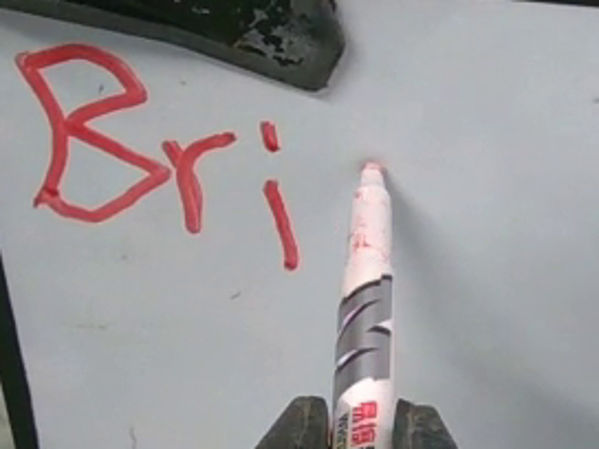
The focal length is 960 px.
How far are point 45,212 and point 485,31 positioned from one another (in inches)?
3.80

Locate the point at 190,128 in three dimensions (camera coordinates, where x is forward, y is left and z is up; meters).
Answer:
(0.192, 0.021, 0.018)

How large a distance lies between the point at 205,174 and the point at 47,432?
8.7 centimetres

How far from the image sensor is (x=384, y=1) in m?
0.176

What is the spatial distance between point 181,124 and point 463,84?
0.181 feet

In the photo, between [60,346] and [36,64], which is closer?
[36,64]

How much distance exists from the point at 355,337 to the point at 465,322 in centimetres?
6.7

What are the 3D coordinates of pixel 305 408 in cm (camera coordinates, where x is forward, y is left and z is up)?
(15.2, -0.1, -3.0)

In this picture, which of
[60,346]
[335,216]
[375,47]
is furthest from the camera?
[60,346]

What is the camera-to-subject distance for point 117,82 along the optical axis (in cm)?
18.8

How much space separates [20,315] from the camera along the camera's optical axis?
0.221m

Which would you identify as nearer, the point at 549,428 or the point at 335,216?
the point at 335,216

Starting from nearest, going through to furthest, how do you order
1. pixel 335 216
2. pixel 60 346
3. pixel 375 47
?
pixel 375 47, pixel 335 216, pixel 60 346

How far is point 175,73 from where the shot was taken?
186 millimetres

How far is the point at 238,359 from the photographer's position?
226mm

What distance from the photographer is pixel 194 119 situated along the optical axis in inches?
7.54

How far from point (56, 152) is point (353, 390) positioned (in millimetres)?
84

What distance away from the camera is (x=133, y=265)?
211 millimetres

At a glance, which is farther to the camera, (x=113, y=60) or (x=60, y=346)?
(x=60, y=346)

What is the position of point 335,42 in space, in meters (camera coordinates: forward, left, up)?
(0.176, -0.007, 0.032)

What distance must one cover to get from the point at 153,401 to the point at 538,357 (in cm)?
9.4

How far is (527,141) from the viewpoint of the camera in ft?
0.626

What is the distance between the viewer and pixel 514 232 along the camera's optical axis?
0.667 ft
